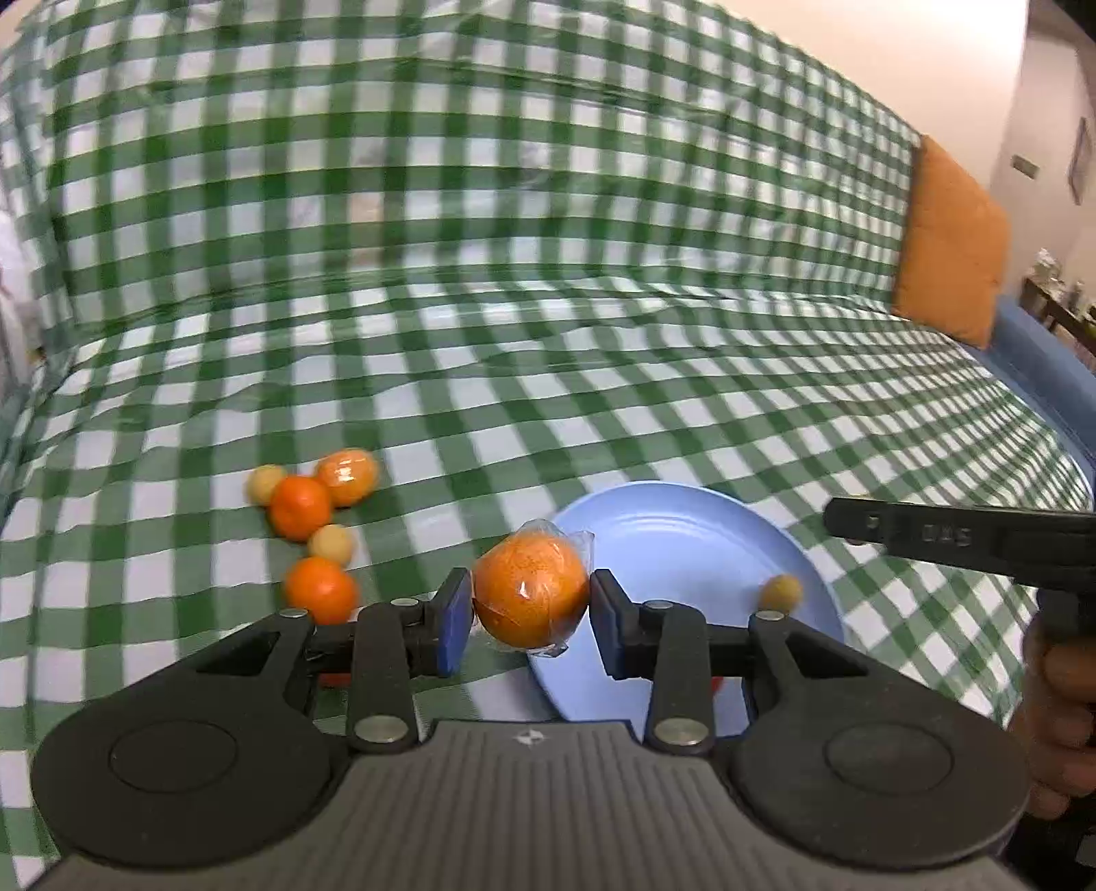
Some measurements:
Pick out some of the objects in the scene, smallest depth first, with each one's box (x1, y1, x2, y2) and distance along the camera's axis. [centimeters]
- small yellow fruit: [308, 524, 355, 567], 26.3 cm
- small yellow fruit: [758, 574, 804, 615], 27.6 cm
- small yellow fruit: [247, 465, 287, 506], 27.8 cm
- light blue plate: [530, 482, 844, 738], 31.7 cm
- green checkered cloth: [0, 0, 1090, 886], 56.6 cm

